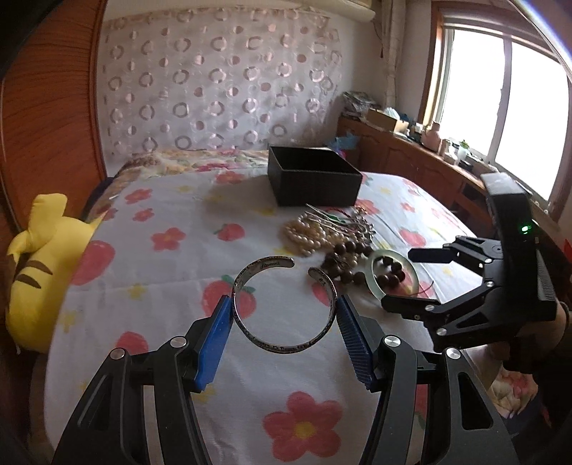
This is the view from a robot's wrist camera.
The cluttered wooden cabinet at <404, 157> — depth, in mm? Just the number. 1420
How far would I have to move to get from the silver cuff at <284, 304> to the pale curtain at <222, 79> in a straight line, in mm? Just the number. 2060
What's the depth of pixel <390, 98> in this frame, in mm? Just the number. 1668
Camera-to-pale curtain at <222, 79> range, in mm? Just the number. 1485
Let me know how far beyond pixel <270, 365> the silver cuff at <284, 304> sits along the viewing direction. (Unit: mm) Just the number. 46
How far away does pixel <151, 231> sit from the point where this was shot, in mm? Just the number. 247
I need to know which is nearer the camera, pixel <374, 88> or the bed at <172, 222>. bed at <172, 222>
